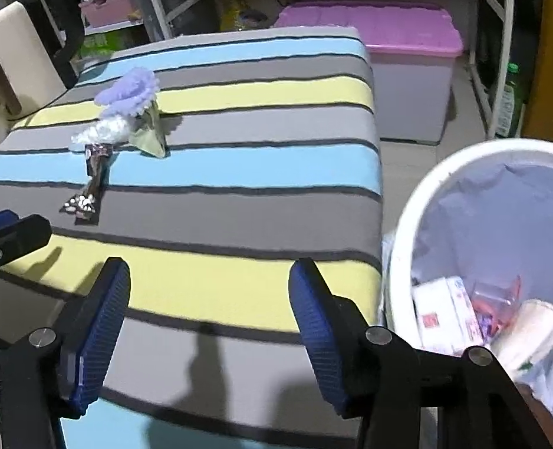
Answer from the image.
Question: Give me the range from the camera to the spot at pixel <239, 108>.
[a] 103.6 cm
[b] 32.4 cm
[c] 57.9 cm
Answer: b

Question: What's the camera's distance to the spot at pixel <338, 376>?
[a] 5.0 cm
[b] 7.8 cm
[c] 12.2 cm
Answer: b

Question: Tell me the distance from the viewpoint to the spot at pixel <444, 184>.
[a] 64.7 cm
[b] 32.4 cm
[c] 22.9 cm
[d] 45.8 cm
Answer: c

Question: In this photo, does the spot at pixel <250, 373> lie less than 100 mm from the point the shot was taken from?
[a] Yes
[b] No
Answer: b

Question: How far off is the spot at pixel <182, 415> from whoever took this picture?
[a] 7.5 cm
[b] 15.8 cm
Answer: b

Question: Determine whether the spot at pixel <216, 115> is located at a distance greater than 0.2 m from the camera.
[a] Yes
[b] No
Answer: a

